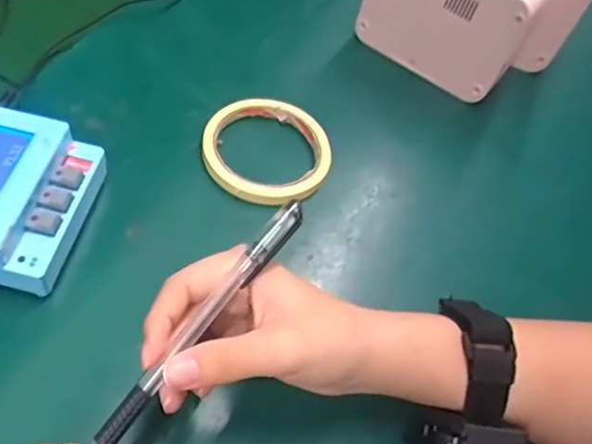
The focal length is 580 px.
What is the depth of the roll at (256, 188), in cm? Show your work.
Endpoints: (201, 151), (331, 151)
True span ≈ 9.5 cm
Span in pixels = 331 − 201 = 130 px
Distance from the camera = focal length × true span ÷ span in pixels = 580 × 9.5 ÷ 130 = 42.4 cm
